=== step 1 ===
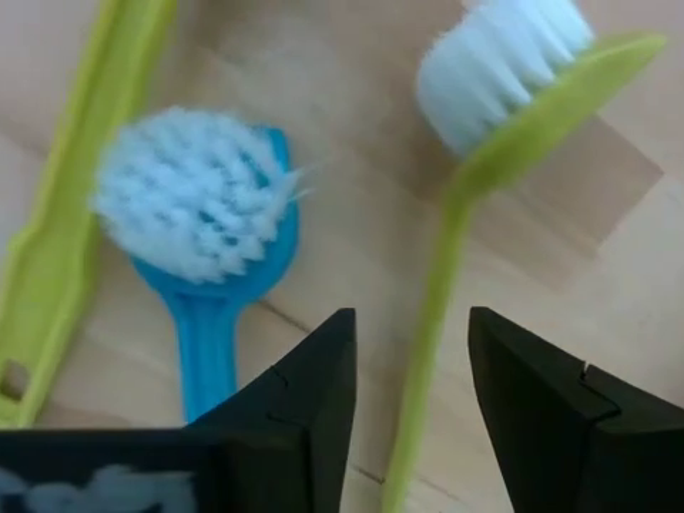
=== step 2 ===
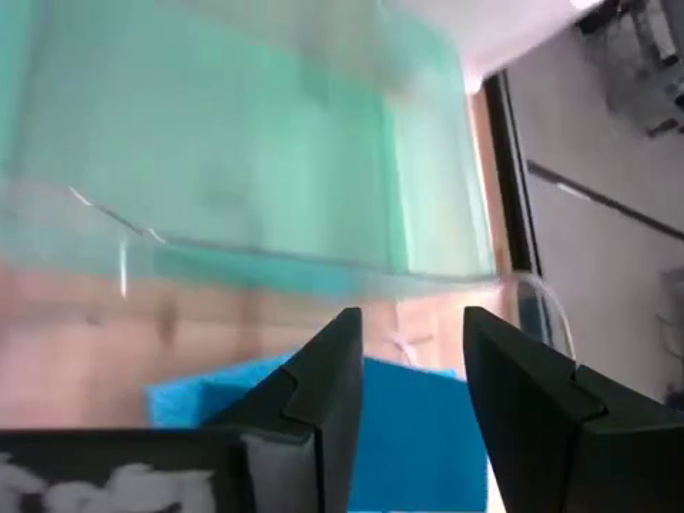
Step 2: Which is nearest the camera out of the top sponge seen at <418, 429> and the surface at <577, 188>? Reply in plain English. The closer one is the top sponge seen at <418, 429>.
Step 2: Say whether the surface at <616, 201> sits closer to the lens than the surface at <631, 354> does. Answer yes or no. no
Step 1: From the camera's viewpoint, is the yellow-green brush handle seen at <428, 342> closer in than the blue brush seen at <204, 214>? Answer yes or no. no
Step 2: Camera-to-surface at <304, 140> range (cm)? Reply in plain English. It's 31.7 cm away.
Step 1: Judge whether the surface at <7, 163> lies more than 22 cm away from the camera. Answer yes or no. no
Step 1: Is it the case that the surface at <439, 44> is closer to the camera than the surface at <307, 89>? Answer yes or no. yes
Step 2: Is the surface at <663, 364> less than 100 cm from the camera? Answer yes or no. no
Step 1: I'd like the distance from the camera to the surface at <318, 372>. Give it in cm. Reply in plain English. Approximately 7.4 cm.
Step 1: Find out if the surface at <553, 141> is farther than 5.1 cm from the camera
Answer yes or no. yes
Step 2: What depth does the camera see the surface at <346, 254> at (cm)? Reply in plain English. Somewhere near 30.6 cm.
